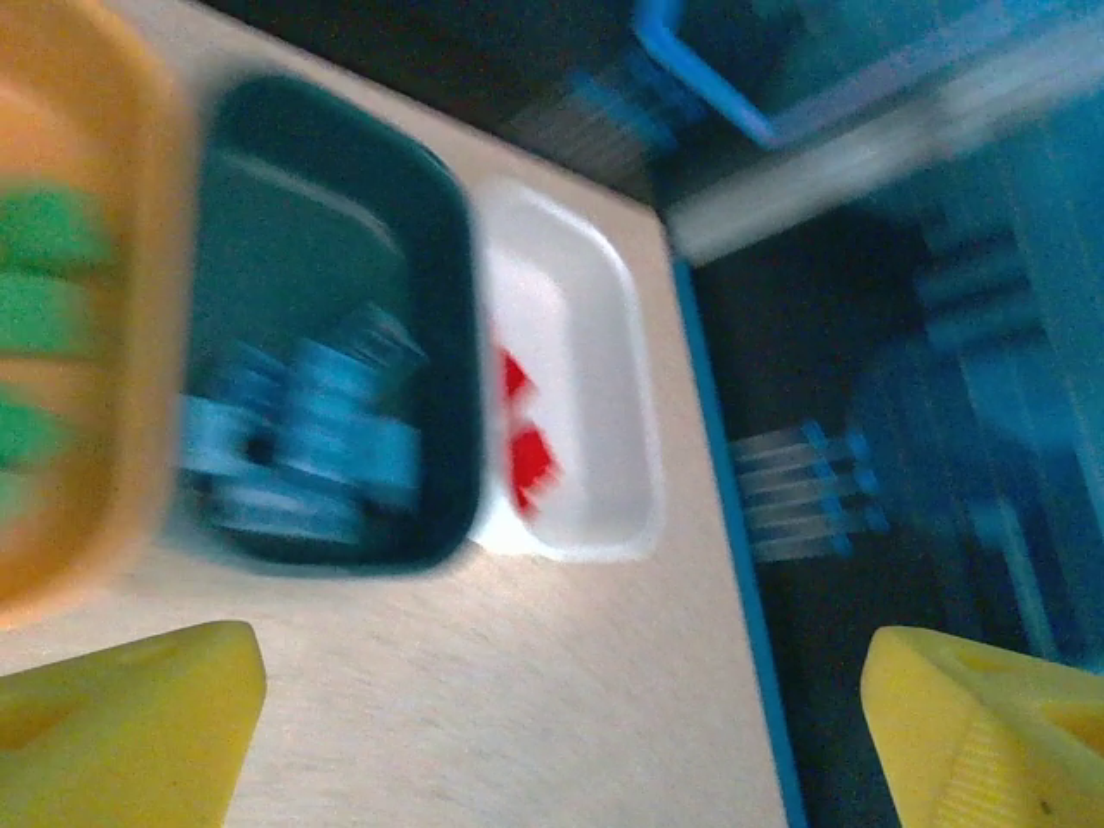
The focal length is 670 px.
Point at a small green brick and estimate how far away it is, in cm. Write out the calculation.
Position in the image: (52, 228)
Edges: (55, 187), (55, 271)
Span in pixels = 271 - 187 = 84 px
Real span ~ 3.3 cm
Distance from the camera = focal length * real span / span in pixels = 670 * 3.3 / 84 = 26.3 cm
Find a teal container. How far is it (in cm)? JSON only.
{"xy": [332, 214], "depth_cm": 39.8}
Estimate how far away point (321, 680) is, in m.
0.331
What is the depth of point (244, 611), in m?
0.311
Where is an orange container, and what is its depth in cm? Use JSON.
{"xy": [94, 119], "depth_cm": 29.1}
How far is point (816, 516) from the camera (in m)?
0.681
